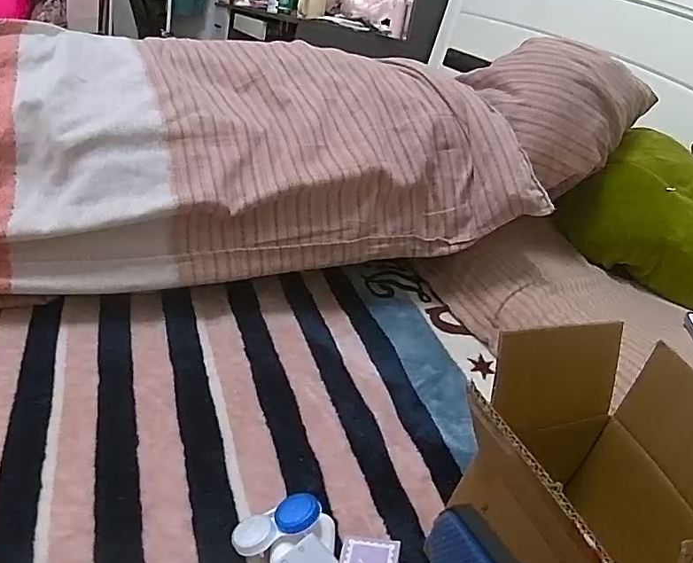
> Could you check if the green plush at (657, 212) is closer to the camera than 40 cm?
no
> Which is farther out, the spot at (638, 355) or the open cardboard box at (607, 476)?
The spot at (638, 355) is further.
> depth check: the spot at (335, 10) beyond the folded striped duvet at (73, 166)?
yes
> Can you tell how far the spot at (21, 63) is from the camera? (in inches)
Approximately 20 in.
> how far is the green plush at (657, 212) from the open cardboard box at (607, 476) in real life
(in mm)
~437 mm
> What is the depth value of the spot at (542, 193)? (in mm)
It's 588 mm away.
